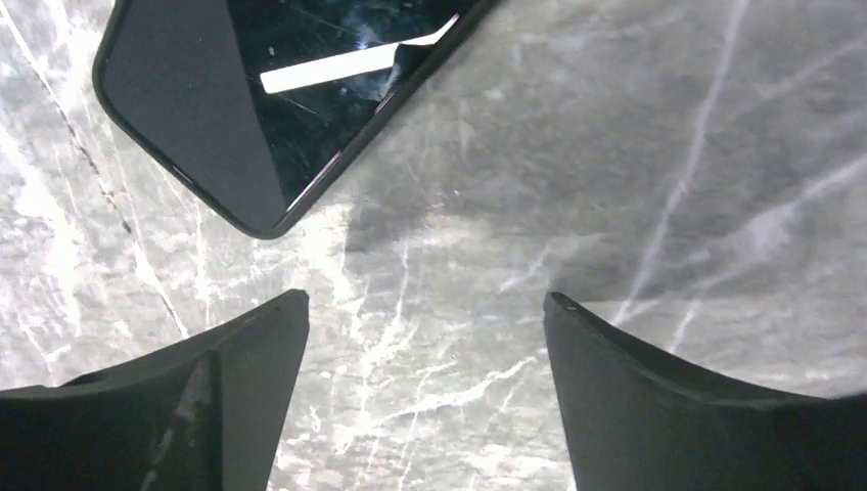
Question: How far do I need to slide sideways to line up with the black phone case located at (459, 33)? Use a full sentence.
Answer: The sideways correction needed to align the end effector with the black phone case is 0.4 inches right.

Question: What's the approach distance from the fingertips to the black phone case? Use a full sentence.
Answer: For the fingertips to be even with the black phone case, the arm must advance 1.4 inches.

